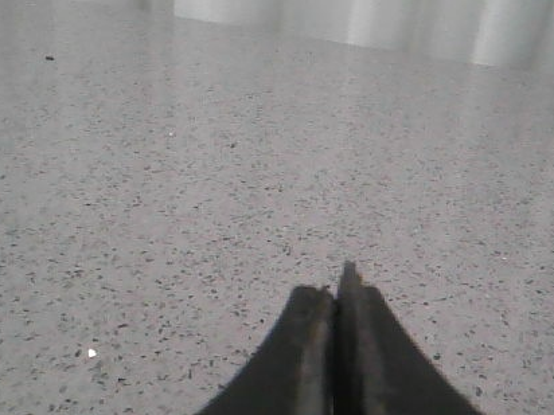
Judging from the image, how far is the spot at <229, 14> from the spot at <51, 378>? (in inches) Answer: 21.4 inches
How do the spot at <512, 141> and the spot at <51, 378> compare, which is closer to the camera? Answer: The spot at <51, 378>
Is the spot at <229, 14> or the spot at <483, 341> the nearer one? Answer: The spot at <483, 341>
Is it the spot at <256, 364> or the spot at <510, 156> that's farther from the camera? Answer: The spot at <510, 156>
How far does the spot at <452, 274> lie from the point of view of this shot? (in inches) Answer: 11.5 inches
